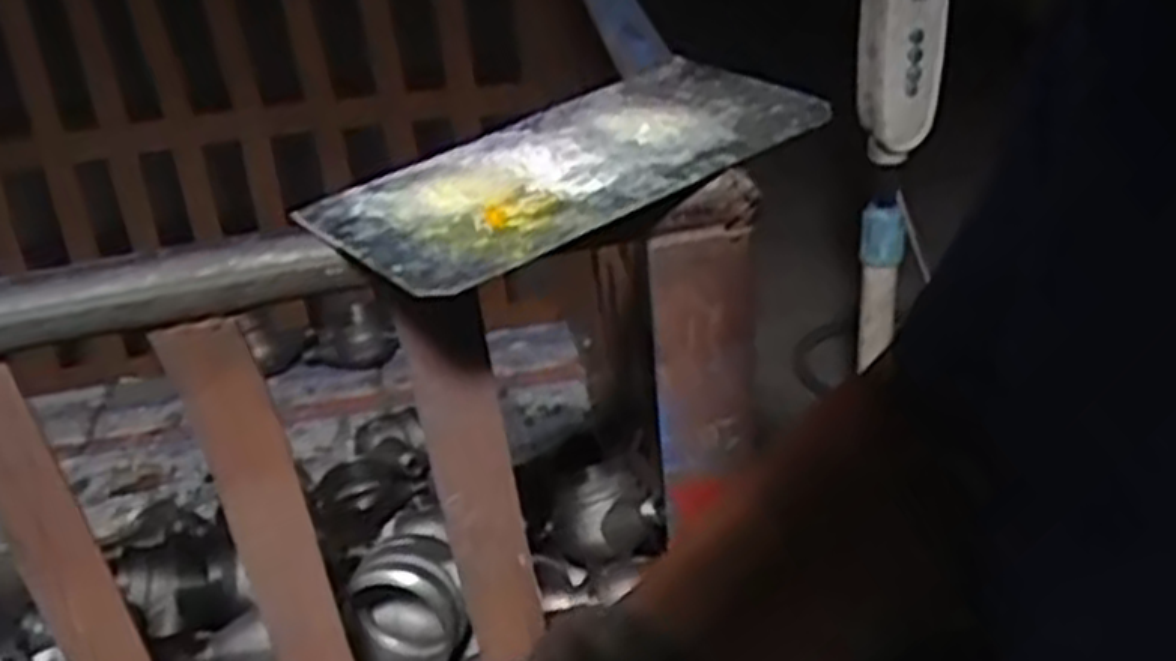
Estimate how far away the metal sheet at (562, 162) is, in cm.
50.9
